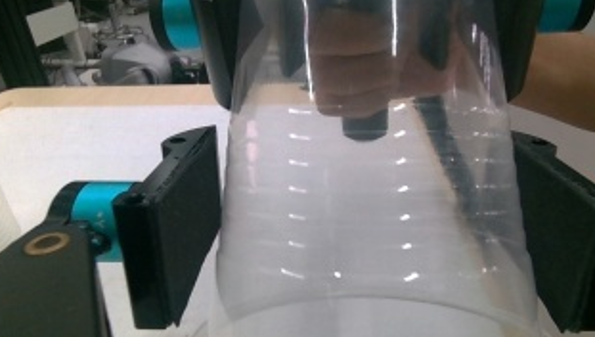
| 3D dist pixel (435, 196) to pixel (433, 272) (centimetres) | 1.5 |
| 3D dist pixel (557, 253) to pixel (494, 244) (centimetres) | 1.4 |
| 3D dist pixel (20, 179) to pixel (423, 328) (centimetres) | 42.3 |
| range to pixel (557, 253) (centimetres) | 8.2 |
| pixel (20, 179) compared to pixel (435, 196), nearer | pixel (435, 196) |
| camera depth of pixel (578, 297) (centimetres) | 7.9 |
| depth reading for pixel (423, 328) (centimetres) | 7.9 |
